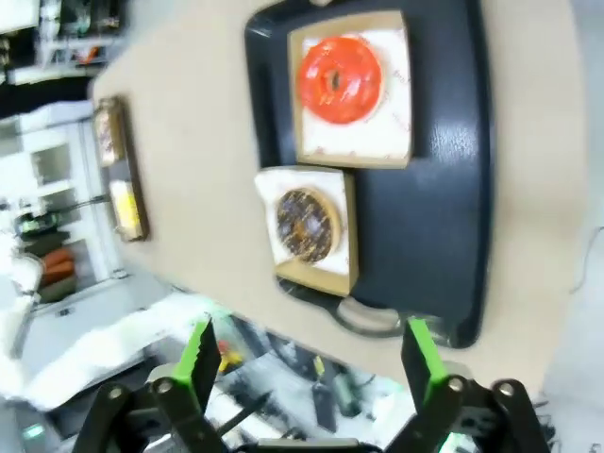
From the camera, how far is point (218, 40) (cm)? I'd say 45 centimetres.
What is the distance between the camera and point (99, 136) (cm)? It's roughly 81 centimetres from the lens.
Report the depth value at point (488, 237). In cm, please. The camera is 28 centimetres from point (488, 237).
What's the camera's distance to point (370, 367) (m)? 0.46 metres or so.
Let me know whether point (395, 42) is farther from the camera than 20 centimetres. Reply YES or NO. YES
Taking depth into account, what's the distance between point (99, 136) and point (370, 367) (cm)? 88 centimetres
